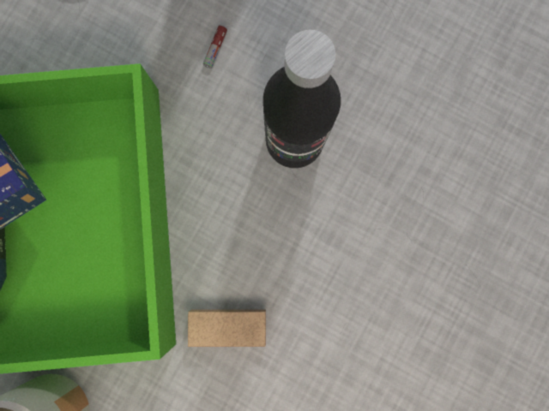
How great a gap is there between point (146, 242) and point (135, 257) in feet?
0.257

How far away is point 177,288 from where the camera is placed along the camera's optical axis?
52.6 centimetres

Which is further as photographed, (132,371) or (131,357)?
(132,371)

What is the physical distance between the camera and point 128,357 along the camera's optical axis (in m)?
0.446

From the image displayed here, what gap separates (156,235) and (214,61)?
194 millimetres

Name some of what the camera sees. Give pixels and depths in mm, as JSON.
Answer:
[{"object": "bottle", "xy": [301, 100], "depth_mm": 352}]

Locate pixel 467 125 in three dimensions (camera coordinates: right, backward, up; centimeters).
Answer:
(19.9, -54.2, 8.3)

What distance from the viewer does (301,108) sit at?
365 mm

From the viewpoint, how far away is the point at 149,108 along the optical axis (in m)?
0.493

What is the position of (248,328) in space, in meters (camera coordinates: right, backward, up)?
(-0.025, -0.501, -0.117)

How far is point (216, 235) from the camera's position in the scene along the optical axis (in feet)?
1.742

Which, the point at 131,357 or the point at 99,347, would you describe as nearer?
the point at 131,357

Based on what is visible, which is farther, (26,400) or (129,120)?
(129,120)

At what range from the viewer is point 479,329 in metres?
0.523

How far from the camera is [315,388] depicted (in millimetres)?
517

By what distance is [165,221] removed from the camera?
52.3 cm

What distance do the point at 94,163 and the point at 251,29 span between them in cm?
21.3

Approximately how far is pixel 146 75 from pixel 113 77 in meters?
0.030
